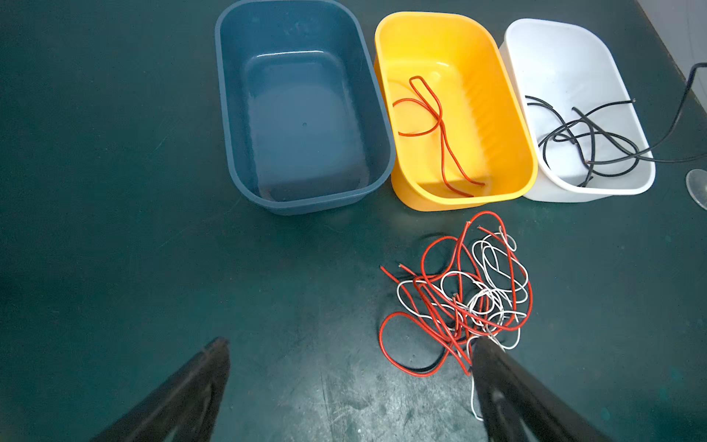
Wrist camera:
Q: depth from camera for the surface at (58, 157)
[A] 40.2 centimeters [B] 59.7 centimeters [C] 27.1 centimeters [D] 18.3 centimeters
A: C
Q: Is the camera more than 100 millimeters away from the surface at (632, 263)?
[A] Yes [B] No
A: A
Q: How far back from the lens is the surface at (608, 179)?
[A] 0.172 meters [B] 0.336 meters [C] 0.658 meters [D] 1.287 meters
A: B
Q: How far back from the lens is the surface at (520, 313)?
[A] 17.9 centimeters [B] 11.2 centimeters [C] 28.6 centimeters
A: C
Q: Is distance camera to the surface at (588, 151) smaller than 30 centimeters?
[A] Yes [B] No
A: B
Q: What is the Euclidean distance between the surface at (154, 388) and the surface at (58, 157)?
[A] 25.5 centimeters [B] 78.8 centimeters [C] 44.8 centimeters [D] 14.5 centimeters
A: A
